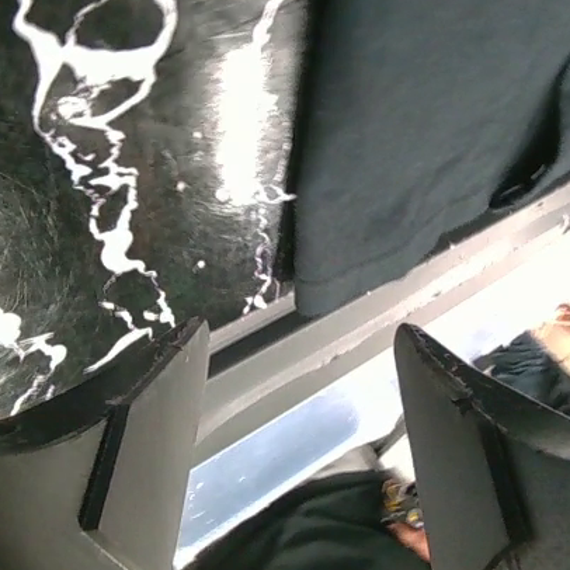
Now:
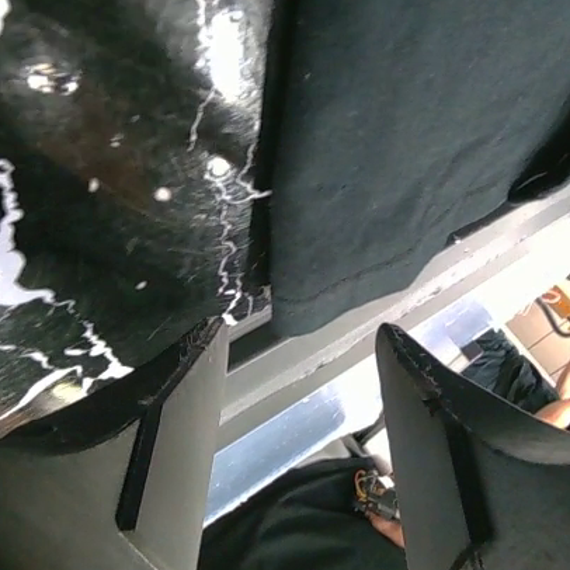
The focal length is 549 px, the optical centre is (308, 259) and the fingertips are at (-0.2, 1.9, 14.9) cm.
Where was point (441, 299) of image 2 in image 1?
[443, 303]
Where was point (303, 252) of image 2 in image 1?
[320, 241]
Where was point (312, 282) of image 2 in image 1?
[327, 267]
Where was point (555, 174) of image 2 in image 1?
[527, 185]
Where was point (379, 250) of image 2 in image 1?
[379, 243]
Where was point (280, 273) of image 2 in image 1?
[301, 258]
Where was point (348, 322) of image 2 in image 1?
[358, 314]
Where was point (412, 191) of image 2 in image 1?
[403, 197]
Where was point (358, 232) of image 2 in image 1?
[361, 228]
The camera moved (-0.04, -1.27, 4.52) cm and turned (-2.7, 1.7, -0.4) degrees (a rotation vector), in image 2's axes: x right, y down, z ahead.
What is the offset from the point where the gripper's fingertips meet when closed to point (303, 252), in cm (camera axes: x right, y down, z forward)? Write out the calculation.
Match in image 1: (320, 241)
Lens distortion: small
Corrected for the turn = (320, 241) rotated by (2.7, -1.7, 0.4) degrees = (304, 215)
Parallax in y = 215 - 252 = -37 px
Pixels from centre = 215 - 259 = -44 px
Depth = (focal length * move down - pixels from centre * move ahead) / parallax = (549 * (-1.27) - (-44) * 4.52) / (-37) = (-697.23 - (-198.88)) / (-37) = -498.35 / (-37) = 13.5 cm
Right of the camera = (x - centre x) * depth / focal length = (303 - 308) * 13.5 / 549 = -0.1 cm
Down from the camera = (y - centre y) * depth / focal length = (252 - 259) * 13.5 / 549 = -0.2 cm
From the fingertips = (right, down, depth) - fingertips = (-0.1, -0.2, 13.5) - (-0.2, 1.9, 14.9) = (0.1, -2.1, -1.4) cm
If I closed now, would that point be between the fingertips? no
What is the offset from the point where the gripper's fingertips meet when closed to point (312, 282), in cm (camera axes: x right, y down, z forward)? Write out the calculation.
Match in image 1: (327, 267)
Lens distortion: small
Corrected for the turn = (327, 267) rotated by (2.7, -1.7, 0.4) degrees = (311, 241)
Parallax in y = 241 - 282 = -41 px
Pixels from centre = 241 - 259 = -18 px
Depth = (focal length * move down - pixels from centre * move ahead) / parallax = (549 * (-1.27) - (-18) * 4.52) / (-41) = (-697.23 - (-81.36)) / (-41) = -615.87 / (-41) = 15.0 cm
Right of the camera = (x - centre x) * depth / focal length = (312 - 308) * 15.0 / 549 = 0.1 cm
Down from the camera = (y - centre y) * depth / focal length = (282 - 259) * 15.0 / 549 = 0.6 cm
From the fingertips = (right, down, depth) - fingertips = (0.1, 0.6, 15.0) - (-0.2, 1.9, 14.9) = (0.3, -1.3, 0.1) cm
If I closed now, would that point be between the fingertips? maybe
